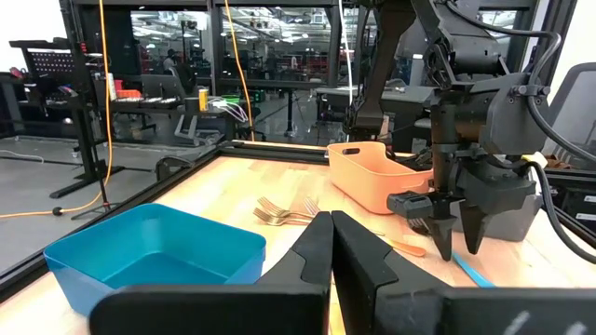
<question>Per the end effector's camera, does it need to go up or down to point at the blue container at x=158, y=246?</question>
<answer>down</answer>
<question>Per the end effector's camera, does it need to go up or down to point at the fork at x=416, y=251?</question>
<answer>down</answer>
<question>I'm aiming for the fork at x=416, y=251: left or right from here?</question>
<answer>right</answer>
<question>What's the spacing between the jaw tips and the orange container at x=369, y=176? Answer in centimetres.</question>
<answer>40.8</answer>
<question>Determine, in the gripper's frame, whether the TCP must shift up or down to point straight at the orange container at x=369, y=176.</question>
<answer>down</answer>
